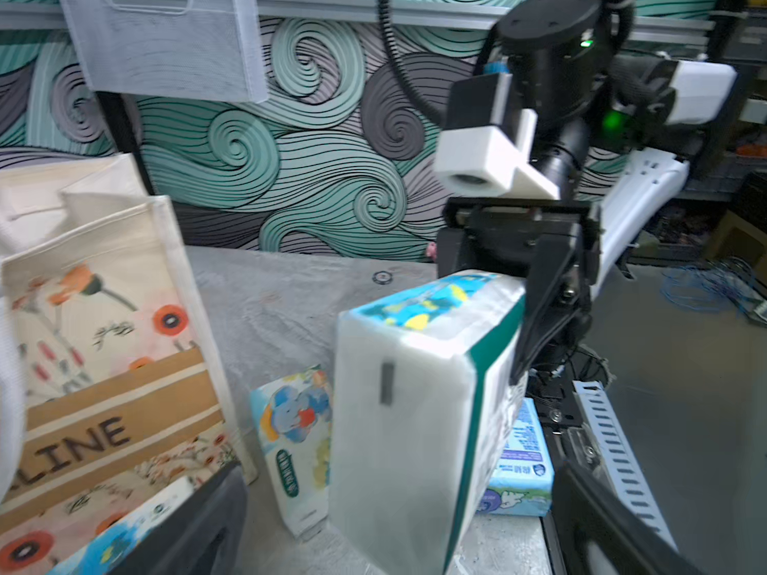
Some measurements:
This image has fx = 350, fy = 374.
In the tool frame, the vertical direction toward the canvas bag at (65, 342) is down.
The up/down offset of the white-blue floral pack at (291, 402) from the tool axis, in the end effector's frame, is 20.6 centimetres down.
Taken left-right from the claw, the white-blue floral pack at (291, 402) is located 12.0 centimetres left.
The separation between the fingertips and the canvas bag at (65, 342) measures 27.1 centimetres.
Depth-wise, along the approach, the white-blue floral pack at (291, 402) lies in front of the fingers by 22.0 centimetres.
